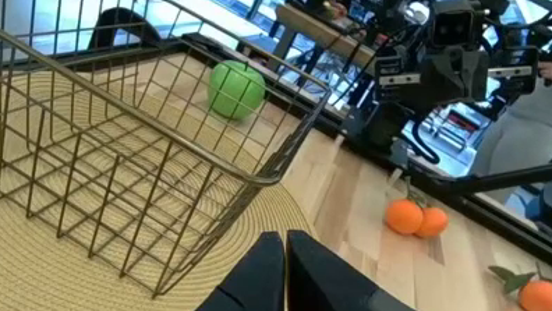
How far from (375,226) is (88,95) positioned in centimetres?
36.5

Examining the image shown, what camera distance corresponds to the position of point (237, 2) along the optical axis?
3706mm

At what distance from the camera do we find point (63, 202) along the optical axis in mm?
314

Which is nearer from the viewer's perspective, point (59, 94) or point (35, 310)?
point (35, 310)

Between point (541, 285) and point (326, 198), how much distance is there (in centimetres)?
27.5

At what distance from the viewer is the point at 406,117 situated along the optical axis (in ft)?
2.513

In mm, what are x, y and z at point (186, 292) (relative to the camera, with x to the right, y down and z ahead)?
(-63, 95, 307)

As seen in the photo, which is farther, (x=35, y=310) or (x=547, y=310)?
(x=547, y=310)

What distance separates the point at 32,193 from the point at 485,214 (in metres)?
0.688

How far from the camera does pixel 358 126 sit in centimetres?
80.6

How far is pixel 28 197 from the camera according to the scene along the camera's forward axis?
1.001 feet

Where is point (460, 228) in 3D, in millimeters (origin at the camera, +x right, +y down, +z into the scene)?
(275, 109, 693)

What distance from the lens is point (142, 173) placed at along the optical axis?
0.406 meters

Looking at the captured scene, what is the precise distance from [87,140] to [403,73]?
39.3 centimetres

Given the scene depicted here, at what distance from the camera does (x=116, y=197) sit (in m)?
0.346

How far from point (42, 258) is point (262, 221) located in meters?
0.209

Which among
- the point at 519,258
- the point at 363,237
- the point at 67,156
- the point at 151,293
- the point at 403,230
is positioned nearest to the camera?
the point at 151,293

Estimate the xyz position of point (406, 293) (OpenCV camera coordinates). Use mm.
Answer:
(128, 137, 452)

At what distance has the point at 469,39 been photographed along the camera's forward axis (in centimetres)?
56.8

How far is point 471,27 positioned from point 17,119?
0.514 metres

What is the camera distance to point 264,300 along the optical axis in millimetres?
69

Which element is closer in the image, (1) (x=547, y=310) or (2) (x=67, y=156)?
(2) (x=67, y=156)

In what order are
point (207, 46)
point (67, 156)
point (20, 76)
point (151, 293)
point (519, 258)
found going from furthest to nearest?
1. point (207, 46)
2. point (519, 258)
3. point (20, 76)
4. point (67, 156)
5. point (151, 293)
